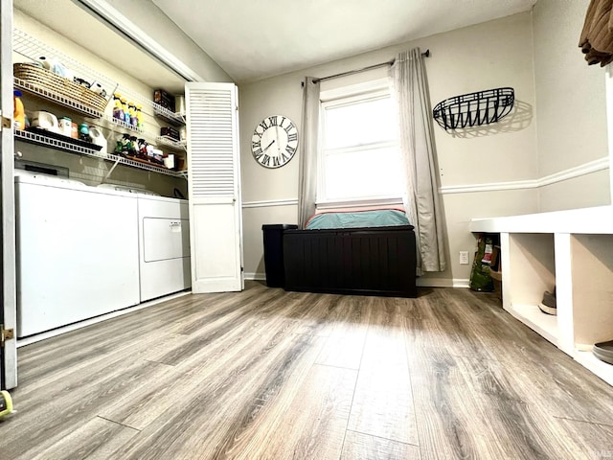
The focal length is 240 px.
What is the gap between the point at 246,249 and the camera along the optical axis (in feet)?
9.23

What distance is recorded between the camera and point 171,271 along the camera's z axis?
203 centimetres

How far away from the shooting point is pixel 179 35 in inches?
81.7

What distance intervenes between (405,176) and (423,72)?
0.95 meters

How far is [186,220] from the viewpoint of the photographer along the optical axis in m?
2.21

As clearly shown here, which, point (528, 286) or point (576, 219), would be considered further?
point (528, 286)

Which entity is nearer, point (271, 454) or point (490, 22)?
point (271, 454)

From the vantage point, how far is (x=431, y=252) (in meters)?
2.06

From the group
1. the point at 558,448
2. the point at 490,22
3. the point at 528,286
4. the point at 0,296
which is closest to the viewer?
the point at 558,448

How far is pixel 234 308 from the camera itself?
1.67m

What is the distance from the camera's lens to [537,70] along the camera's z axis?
1877 millimetres

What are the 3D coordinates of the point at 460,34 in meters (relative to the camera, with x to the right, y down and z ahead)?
(1.35, -1.72, 2.09)

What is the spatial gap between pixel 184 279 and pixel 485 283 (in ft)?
8.30

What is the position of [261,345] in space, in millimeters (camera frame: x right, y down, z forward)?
(-206, 522, 1078)

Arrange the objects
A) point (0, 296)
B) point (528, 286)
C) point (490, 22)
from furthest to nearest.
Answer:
point (490, 22), point (528, 286), point (0, 296)

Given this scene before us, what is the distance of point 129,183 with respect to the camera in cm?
209

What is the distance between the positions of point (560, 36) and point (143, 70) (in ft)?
10.4

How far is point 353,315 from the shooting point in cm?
145

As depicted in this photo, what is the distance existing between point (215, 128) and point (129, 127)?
0.65 m

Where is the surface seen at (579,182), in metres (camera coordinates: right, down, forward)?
(1.73, -0.30, 1.50)

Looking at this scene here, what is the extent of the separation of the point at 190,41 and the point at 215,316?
2434 mm

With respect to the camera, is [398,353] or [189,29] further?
[189,29]

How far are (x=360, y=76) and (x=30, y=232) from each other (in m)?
2.74
